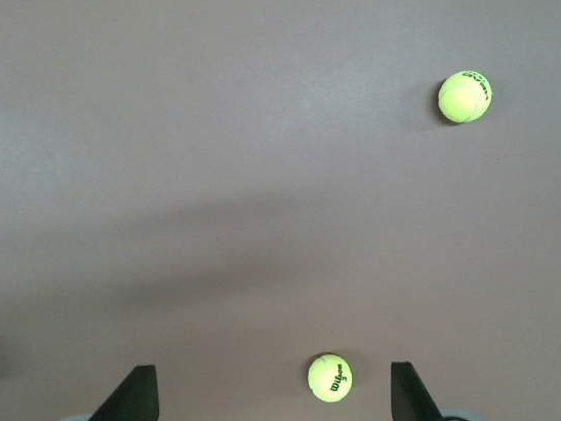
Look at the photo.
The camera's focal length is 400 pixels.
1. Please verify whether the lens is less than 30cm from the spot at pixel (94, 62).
No
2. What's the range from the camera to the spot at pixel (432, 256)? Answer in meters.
0.597
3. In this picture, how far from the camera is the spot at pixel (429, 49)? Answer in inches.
21.5
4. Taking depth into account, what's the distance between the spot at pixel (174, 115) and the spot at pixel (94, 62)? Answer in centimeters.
12.7
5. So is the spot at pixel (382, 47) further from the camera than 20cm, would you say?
Yes
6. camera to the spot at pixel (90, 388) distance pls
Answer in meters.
0.650
